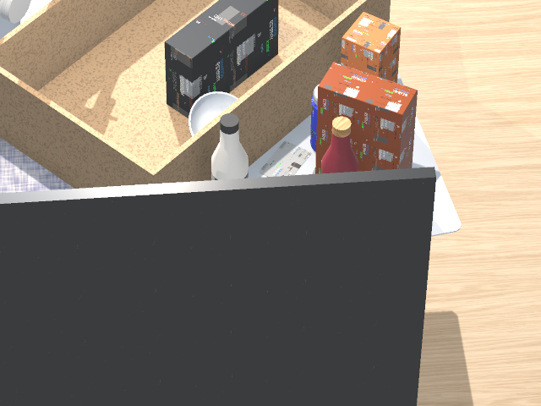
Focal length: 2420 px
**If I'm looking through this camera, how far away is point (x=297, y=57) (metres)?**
4.03

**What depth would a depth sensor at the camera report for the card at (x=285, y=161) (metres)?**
4.10

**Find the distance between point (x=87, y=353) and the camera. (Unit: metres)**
3.66

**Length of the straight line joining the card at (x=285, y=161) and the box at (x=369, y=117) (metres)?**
0.26

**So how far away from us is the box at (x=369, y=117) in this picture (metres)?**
3.89

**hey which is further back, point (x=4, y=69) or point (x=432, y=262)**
point (x=432, y=262)

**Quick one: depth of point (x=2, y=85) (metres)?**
4.02

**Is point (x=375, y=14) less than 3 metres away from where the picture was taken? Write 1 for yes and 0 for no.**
0

